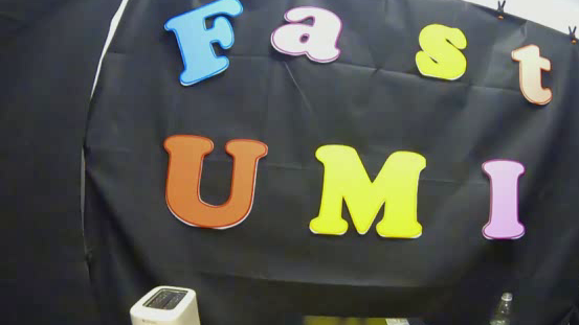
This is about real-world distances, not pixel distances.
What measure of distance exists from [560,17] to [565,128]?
0.627 m

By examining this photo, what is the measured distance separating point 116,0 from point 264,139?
2.514 ft

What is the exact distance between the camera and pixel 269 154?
961mm

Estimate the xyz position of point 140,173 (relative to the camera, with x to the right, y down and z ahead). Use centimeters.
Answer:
(-44.8, 2.8, 93.6)

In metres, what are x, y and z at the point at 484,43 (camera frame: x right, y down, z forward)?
(0.643, -0.495, 0.951)

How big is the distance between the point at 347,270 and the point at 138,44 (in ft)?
3.423

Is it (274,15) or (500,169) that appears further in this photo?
(274,15)

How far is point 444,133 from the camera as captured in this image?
93.3cm

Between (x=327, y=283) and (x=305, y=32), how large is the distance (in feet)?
2.850

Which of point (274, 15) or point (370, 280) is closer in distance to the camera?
point (370, 280)

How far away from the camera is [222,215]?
93.6 centimetres

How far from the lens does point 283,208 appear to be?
3.064ft

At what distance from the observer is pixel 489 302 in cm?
82.2

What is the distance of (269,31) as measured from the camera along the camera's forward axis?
1008 millimetres

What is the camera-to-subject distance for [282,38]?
3.267ft

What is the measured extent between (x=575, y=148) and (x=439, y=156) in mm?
506

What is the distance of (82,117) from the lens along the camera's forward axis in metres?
0.852

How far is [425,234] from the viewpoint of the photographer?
0.887 metres

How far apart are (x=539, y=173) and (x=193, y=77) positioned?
1.135 meters

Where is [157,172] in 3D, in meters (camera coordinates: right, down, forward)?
(-0.398, 0.027, 0.952)
